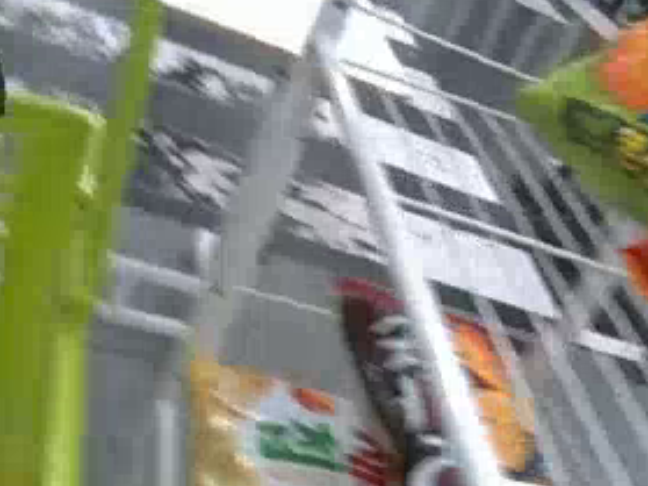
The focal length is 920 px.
- What's the camera's distance to the point at x=430, y=445?
- about 511 millimeters
- What is the true 3D distance from the point at x=317, y=456 to the point at x=242, y=252?
- about 138 millimeters
- depth from camera for the point at x=303, y=473
- about 527 millimeters
- What's the depth of the point at x=317, y=456 in this frame?
- about 542 millimeters
- From this vantage point, how far off is the point at x=314, y=49?
- about 525 millimeters
- Taking depth into account, what's the distance between the point at x=326, y=475 and the point at x=303, y=473?
- about 14 millimeters
- How far does the camera sit from the point at x=326, y=475?
- about 530 millimeters
- What's the distance from my viewpoint to the point at x=265, y=452?
- about 535 millimeters
